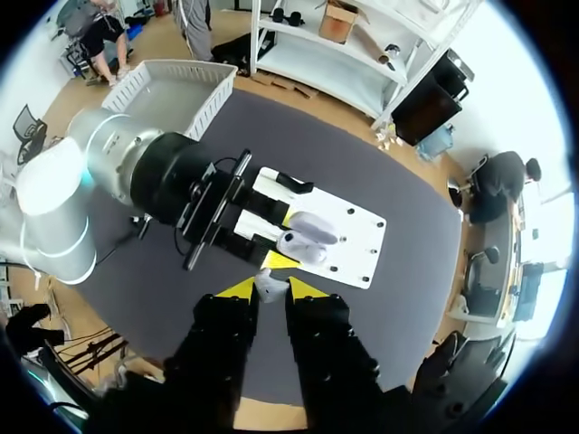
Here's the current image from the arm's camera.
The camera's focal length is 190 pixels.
How far does the camera sit from the earbud at pixel (270, 283)? Answer in a sentence.
Looking through the camera, the earbud at pixel (270, 283) is about 0.097 metres away.
How far does the camera sit from the surface at (266, 204)? Answer in a sentence.
Looking through the camera, the surface at (266, 204) is about 0.181 metres away.
How far does the camera sit from the surface at (172, 307)? Answer in a sentence.
Looking through the camera, the surface at (172, 307) is about 0.293 metres away.
How far does the camera sit from the surface at (164, 157)? Answer in a sentence.
Looking through the camera, the surface at (164, 157) is about 0.103 metres away.
How far does the camera sit from the surface at (410, 131)? Answer in a sentence.
Looking through the camera, the surface at (410, 131) is about 1.273 metres away.
How far does the camera sit from the surface at (308, 152)? Answer in a sentence.
Looking through the camera, the surface at (308, 152) is about 0.397 metres away.
From the camera's point of view, is the surface at (379, 212) or the surface at (300, 83) farther away? Answer in a sentence.
Of the two, the surface at (300, 83) and the surface at (379, 212), the farther is the surface at (300, 83).
How long would a straight line from the surface at (410, 131) to the earbud at pixel (270, 283) be? Answer in a sentence.
Taking depth into account, the surface at (410, 131) and the earbud at pixel (270, 283) are 1.806 metres apart.
